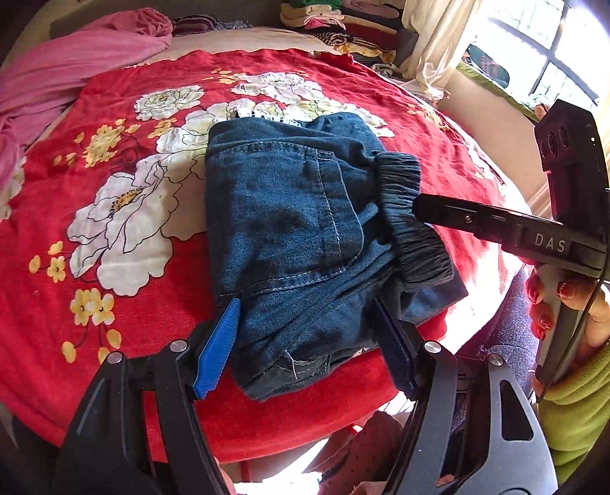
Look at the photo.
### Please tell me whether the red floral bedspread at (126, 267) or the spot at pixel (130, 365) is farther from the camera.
I think the red floral bedspread at (126, 267).

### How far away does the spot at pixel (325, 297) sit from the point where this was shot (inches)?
That's 4.4in.

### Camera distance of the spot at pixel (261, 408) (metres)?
That's 0.114m.

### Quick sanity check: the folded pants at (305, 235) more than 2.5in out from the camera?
Yes.

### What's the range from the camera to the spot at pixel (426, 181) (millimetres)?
Roughly 249mm from the viewpoint.

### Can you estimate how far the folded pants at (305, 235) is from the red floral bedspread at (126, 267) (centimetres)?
12.7cm or so.

